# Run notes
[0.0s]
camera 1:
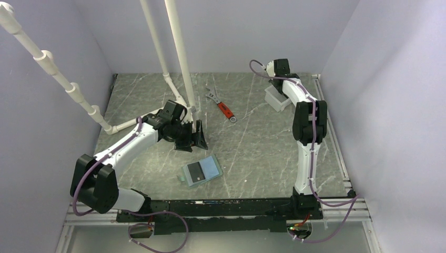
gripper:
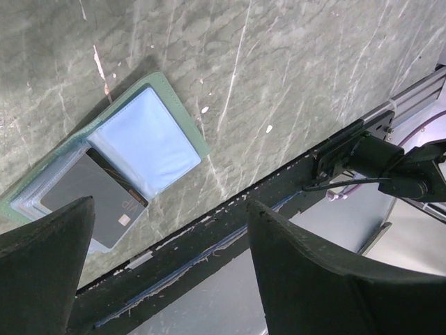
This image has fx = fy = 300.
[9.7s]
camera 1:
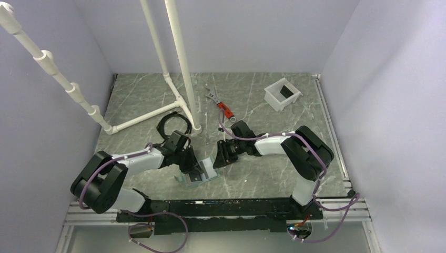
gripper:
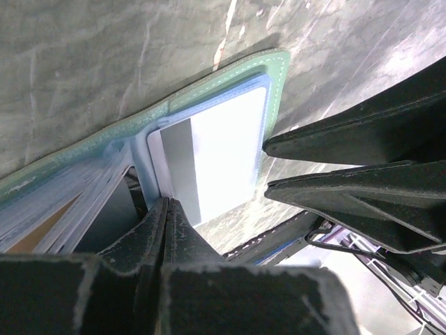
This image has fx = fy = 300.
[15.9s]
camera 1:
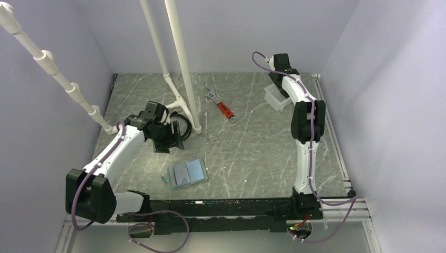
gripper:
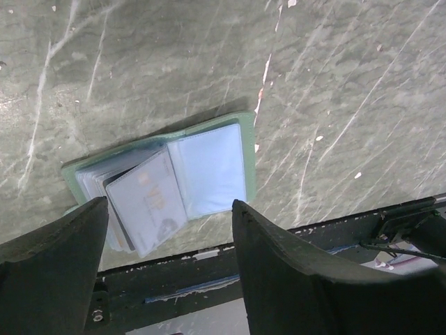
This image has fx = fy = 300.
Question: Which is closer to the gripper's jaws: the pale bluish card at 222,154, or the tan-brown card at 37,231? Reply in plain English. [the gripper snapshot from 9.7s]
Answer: Nearer: the pale bluish card

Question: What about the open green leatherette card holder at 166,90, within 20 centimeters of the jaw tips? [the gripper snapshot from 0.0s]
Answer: yes

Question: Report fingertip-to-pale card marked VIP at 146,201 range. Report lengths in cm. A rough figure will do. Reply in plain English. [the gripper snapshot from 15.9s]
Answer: Close to 10 centimeters.

